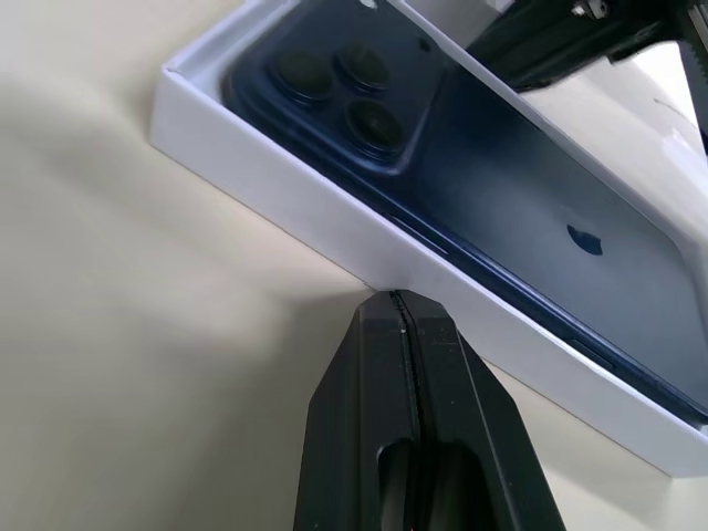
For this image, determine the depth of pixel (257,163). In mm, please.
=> 87
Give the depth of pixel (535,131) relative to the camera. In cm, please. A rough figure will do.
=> 17
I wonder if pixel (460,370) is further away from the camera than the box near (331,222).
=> no
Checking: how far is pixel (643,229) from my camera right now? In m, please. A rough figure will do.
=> 0.17
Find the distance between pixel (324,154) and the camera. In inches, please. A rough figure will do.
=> 3
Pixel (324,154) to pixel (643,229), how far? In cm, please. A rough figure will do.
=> 15
